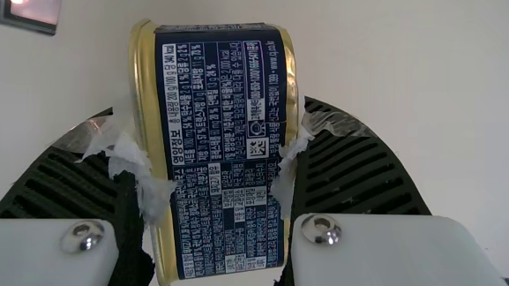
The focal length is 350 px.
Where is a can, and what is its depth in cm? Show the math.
Position in the image: (214, 86)
Edge pixels: (148, 154), (296, 134)
Size in pixels = √((296 - 148)² + (154 - 134)²) = 149 px
Physical size ≈ 4.5 cm
Depth = focal length × physical size / size in pixels = 350 × 4.5 / 149 = 10.6 cm
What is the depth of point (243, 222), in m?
0.113
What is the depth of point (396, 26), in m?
0.248
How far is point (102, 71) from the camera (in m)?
0.237
